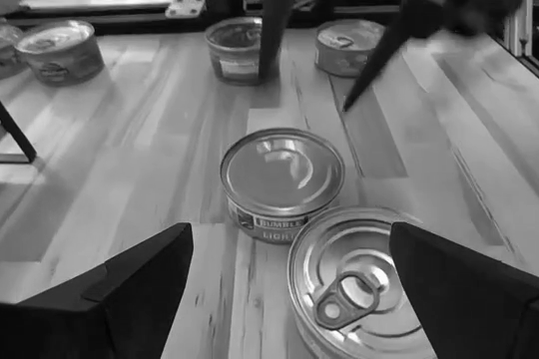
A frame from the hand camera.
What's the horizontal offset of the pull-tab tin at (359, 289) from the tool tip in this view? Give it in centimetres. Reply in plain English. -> It's 3.4 cm to the right.
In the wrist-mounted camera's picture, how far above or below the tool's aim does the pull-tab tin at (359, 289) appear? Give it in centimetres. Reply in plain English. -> Looks like 4.4 cm down.
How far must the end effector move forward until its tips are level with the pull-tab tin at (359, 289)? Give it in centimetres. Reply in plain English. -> Estimated 2.9 cm.
